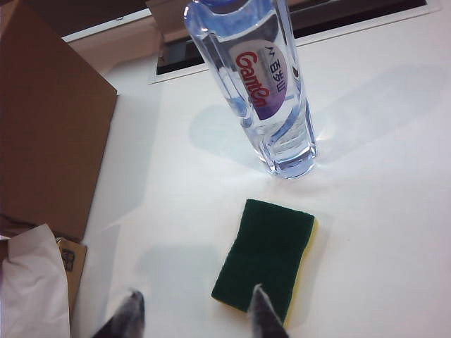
In 3D, how far are the fingertips from the bottle? -> ~5.6 inches
How far ahead of the fingertips is the sponge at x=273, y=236, measured along the gripper's pointing direction? -> ~6.4 inches
need to line the fingers up with the sponge, which way, left or right? -> Right
Relative to where the hand is now, is the brown cardboard box at x=57, y=103 left or right? -> Left
Along the direction of approach, how far does the brown cardboard box at x=57, y=103 lie ahead of the tips? -> ~12.1 inches
